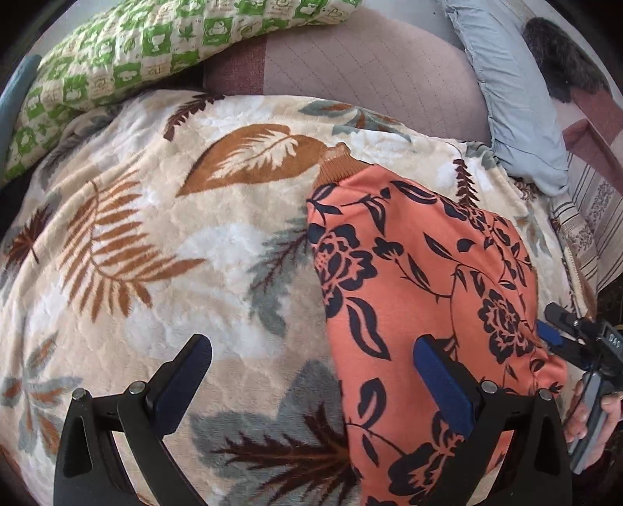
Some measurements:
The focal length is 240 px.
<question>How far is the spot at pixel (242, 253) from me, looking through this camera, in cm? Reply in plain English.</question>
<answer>In camera coordinates, the spot at pixel (242, 253) has a depth of 17.8 centimetres.</answer>
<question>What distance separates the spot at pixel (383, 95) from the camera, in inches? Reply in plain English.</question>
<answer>The spot at pixel (383, 95) has a depth from the camera of 12.1 inches.</answer>
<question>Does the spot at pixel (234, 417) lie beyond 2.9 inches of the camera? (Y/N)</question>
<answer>Y</answer>
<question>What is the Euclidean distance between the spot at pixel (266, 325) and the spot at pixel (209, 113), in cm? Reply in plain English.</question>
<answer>The spot at pixel (266, 325) and the spot at pixel (209, 113) sit about 27.1 centimetres from each other.</answer>
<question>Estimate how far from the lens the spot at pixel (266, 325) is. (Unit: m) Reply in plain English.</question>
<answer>The camera sees the spot at pixel (266, 325) at a depth of 0.159 metres.</answer>
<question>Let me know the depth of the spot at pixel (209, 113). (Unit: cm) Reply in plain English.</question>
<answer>The estimated depth of the spot at pixel (209, 113) from the camera is 24.1 centimetres.</answer>
